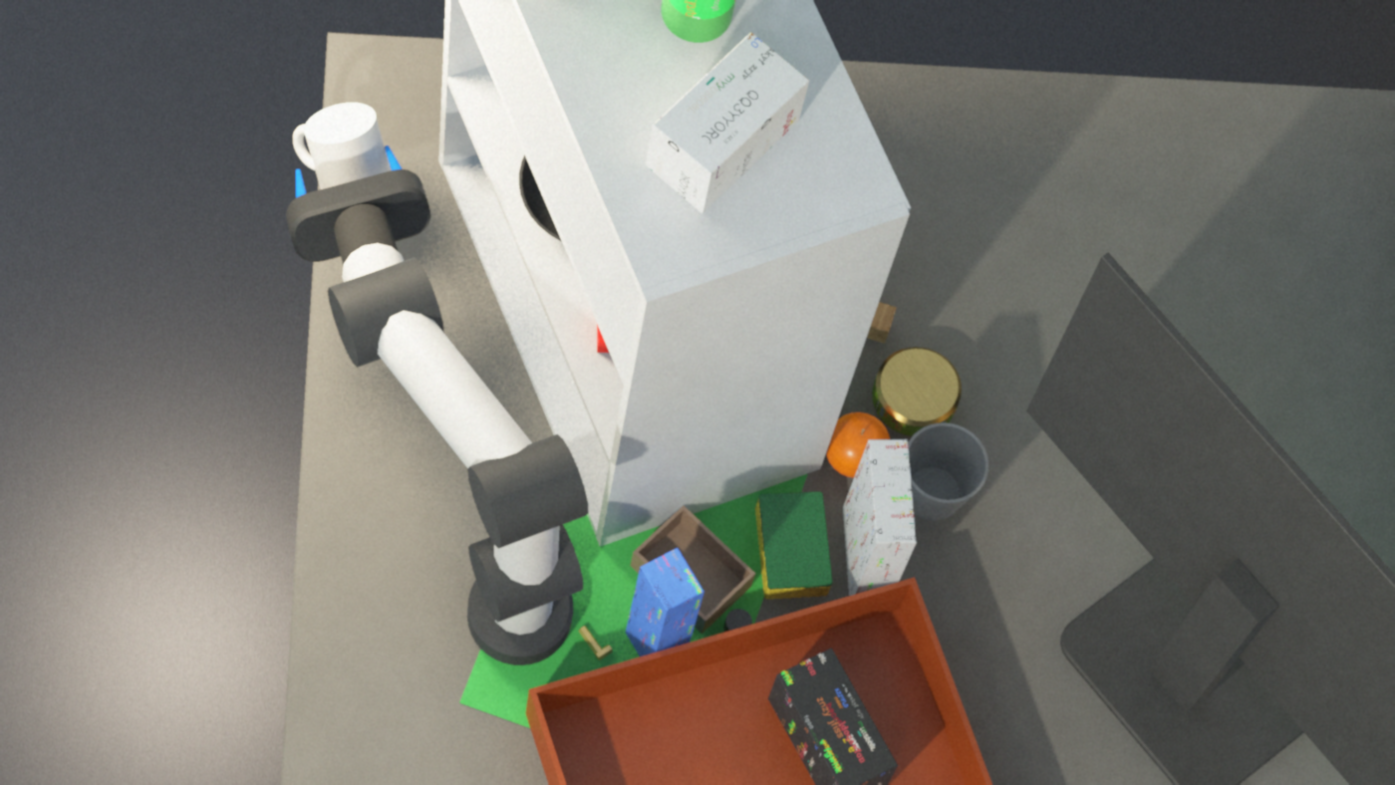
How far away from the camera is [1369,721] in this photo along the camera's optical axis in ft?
9.272

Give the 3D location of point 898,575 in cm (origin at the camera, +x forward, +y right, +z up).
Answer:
(302.2, 18.8, -17.1)

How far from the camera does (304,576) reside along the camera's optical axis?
3061 millimetres

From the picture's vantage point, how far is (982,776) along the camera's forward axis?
2.968m

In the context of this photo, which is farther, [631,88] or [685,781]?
[685,781]

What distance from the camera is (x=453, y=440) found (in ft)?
9.214

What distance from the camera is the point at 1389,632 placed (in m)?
2.697

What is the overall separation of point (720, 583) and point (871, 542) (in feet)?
0.629

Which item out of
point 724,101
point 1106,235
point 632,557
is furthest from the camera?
point 1106,235

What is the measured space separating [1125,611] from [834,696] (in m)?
0.325

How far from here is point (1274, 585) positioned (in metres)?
2.825

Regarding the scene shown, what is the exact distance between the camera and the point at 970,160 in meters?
3.301

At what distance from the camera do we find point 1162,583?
3.129 meters

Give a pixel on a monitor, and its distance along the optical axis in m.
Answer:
[1217, 558], 2.891 m

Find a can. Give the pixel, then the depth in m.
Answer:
(916, 390), 3.157 m

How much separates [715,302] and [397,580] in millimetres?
582

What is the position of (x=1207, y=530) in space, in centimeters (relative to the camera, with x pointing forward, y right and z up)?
(287.4, 45.4, -12.3)

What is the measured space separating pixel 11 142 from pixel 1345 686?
1836mm

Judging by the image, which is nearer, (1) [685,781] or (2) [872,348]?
(1) [685,781]
